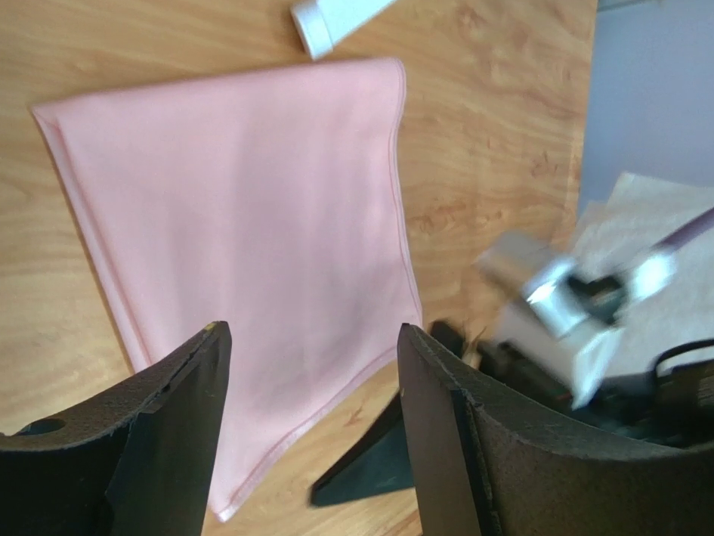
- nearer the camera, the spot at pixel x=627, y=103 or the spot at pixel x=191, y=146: The spot at pixel x=191, y=146.
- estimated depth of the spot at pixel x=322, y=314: 36.3 centimeters.
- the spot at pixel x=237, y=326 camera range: 30.4 centimeters.
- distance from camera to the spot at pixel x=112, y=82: 22.8 centimeters.
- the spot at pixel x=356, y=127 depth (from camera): 36.7 centimeters.
